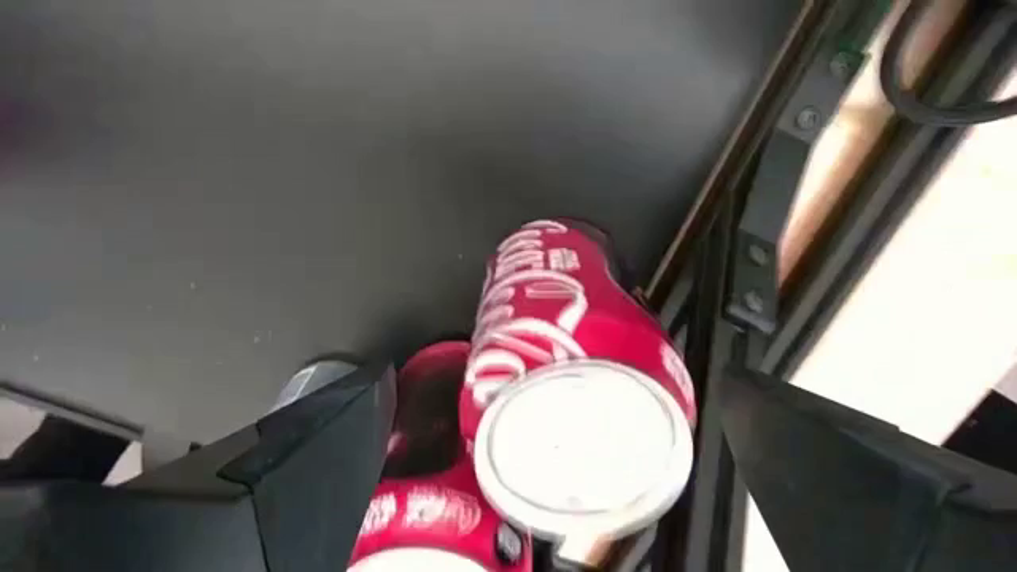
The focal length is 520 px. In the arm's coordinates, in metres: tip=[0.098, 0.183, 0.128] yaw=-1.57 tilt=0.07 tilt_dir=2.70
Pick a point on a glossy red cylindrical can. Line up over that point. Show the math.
Glossy red cylindrical can: at (580, 404)
Where the gripper would land: (552, 313)
Error right in the picture ≈ 0.007 m
Error up in the picture ≈ -0.017 m
Picture right, in the arm's axes = (cos(yaw), sin(yaw)) = (cos(-1.57), sin(-1.57)) = (0.001, -1.000)
Picture up, in the arm's axes = (-sin(yaw), cos(yaw)) = (1.000, 0.001)
Move = error right × picture right + error up × picture up = 0.007 × (0.001, -1.000) + (-0.017) × (1.000, 0.001) = (-0.017, -0.007) m
Goal = tip + move = (0.098, 0.183) + (-0.017, -0.007) = (0.081, 0.176) m
Distance to move = √((-0.017)² + (-0.007)²) = 0.018 m
Already lined up (within 0.02 m)? 0.018 < 0.02, so yes
